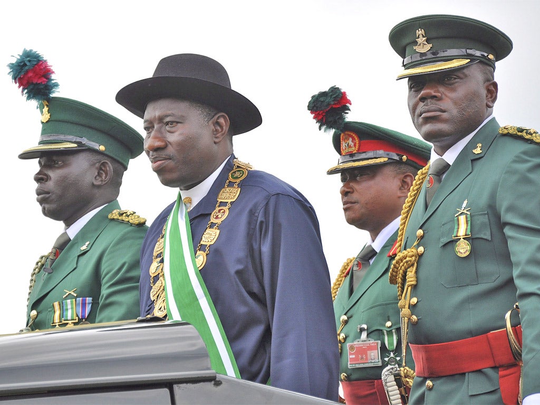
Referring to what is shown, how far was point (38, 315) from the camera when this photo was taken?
9.62m

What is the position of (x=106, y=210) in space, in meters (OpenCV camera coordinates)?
(-1.07, 0.05, 10.49)

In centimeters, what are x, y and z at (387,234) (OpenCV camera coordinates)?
(82, 23, 1116)

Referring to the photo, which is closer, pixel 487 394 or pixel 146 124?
pixel 487 394

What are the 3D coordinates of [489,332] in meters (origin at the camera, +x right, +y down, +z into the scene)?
(0.89, 0.53, 6.45)

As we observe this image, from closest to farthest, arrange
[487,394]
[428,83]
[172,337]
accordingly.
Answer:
[172,337] < [487,394] < [428,83]

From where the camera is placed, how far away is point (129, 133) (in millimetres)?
11086

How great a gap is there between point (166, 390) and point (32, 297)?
6881mm

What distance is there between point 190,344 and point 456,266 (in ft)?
11.4

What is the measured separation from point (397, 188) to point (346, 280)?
80cm

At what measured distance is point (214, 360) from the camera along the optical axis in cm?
646

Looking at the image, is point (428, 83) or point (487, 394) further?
point (428, 83)

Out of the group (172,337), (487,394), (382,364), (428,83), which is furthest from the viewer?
(382,364)

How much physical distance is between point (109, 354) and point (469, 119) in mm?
4404

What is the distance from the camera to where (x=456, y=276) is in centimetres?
681

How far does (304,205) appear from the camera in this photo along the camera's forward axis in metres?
7.25

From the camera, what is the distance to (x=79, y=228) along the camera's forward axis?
10.4 metres

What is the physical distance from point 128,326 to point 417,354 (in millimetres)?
3642

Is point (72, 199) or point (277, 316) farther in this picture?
point (72, 199)

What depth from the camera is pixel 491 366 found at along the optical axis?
6414 mm

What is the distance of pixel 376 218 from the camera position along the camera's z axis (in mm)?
11258

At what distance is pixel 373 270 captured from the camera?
10391 millimetres

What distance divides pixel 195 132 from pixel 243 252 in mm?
1085
